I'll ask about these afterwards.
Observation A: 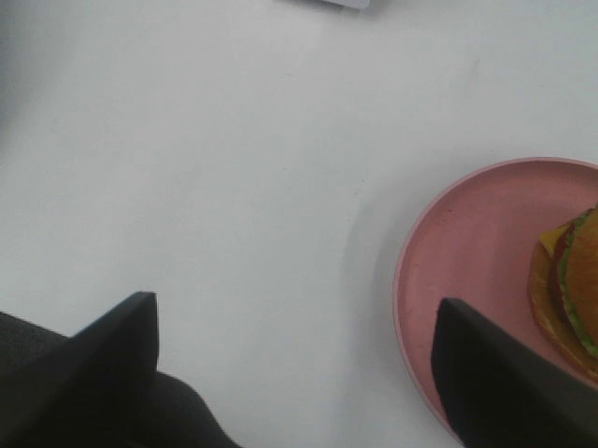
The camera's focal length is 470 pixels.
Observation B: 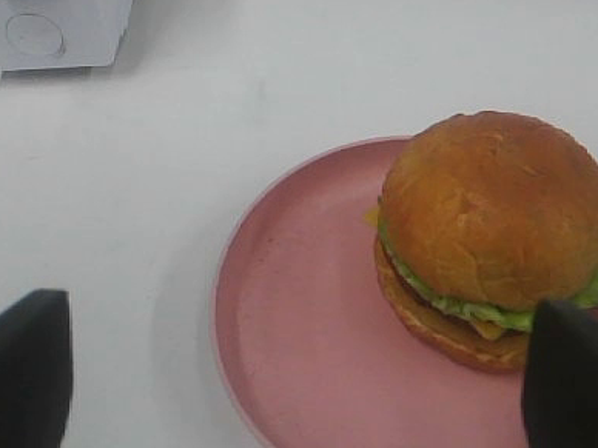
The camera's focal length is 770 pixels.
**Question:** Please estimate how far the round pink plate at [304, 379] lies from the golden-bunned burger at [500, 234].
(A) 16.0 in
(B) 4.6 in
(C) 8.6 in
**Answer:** B

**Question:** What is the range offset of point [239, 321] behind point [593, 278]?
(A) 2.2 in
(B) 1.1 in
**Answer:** A

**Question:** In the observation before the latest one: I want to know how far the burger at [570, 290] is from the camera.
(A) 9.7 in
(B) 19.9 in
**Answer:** A

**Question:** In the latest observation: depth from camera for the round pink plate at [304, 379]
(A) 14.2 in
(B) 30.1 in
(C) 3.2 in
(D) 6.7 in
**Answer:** A

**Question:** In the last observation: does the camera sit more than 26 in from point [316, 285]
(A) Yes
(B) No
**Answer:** B

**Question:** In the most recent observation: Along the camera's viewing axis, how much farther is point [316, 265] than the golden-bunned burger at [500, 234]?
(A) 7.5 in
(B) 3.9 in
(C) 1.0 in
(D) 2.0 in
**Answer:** B

